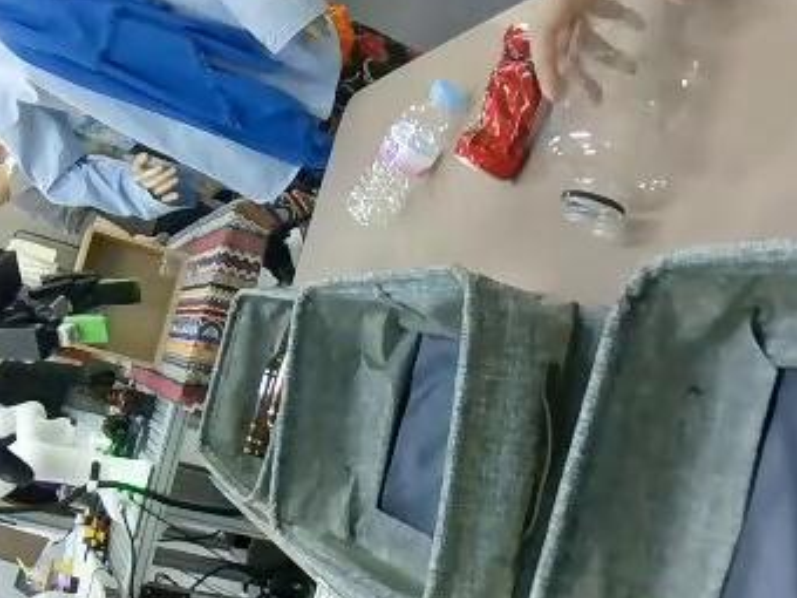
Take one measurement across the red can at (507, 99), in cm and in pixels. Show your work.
Actual size ≈ 4.8 cm
Endpoints: (485, 90), (539, 114)
Size in pixels = √((539 − 485)² + (114 − 90)²) = 59 px
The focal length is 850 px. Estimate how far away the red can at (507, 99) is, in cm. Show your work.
Depth = focal length × actual size ÷ size in pixels = 850 × 4.8 ÷ 59 = 69.2 cm
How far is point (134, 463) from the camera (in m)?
2.451
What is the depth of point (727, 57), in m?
0.461
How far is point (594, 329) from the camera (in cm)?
51.4
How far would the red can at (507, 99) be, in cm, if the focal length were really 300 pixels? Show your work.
Depth = focal length × actual size ÷ size in pixels = 300 × 4.8 ÷ 59 = 24.4 cm
